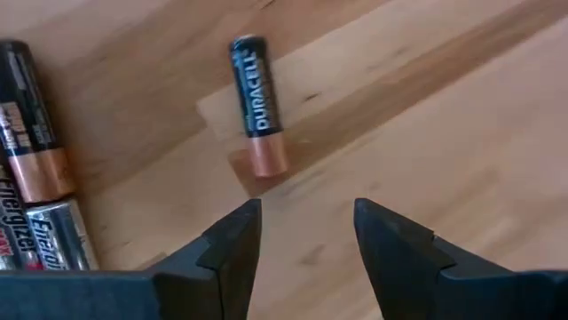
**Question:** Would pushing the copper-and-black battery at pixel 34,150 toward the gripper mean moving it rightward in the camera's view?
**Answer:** yes

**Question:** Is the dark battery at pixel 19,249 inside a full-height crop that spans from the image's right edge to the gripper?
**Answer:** no

